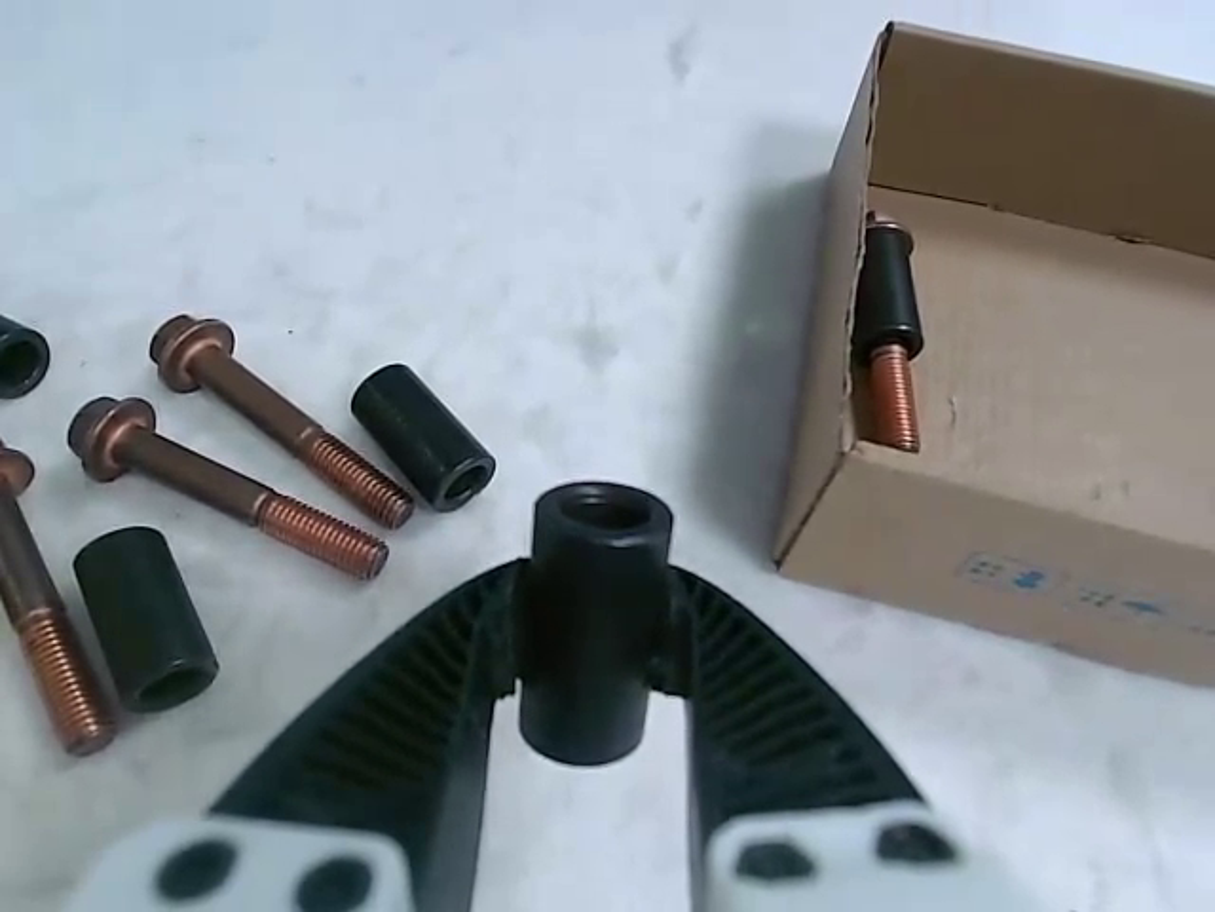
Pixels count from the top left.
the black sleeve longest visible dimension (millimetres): 40
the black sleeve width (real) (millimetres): 24
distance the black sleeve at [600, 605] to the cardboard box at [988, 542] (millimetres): 74
